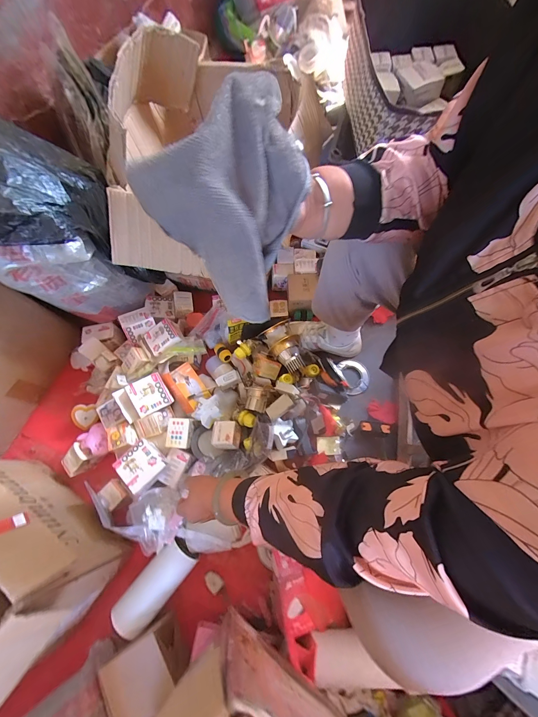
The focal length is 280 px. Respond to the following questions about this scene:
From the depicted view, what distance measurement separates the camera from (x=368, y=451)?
0.72 metres

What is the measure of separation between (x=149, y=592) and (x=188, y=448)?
0.926 feet

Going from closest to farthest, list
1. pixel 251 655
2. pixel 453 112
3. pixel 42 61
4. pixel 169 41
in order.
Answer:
1. pixel 453 112
2. pixel 251 655
3. pixel 169 41
4. pixel 42 61

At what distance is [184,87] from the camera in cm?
73.4

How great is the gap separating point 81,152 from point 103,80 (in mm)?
213

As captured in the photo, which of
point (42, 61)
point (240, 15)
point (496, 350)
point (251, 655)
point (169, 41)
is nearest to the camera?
point (496, 350)

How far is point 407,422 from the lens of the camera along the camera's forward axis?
0.71m

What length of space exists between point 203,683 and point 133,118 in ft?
3.58

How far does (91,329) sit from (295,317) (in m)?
0.58

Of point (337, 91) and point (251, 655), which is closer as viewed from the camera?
point (251, 655)

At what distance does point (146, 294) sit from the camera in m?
0.83

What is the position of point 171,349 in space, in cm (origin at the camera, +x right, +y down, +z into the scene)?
(-24.4, -2.2, 71.0)

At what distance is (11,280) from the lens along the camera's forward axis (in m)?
0.51

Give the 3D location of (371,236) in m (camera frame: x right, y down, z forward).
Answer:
(0.123, -0.146, 0.336)

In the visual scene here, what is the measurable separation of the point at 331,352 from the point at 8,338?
78.7 centimetres

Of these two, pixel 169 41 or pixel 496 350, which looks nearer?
pixel 496 350

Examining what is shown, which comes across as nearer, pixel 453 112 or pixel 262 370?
pixel 453 112

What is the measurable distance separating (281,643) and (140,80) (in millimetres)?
1278

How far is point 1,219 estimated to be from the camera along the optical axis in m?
0.42

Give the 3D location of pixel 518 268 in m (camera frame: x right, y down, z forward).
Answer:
(0.162, -0.058, 0.182)

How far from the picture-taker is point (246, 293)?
30.5 cm

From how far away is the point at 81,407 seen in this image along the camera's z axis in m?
0.75

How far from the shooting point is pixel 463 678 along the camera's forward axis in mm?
232
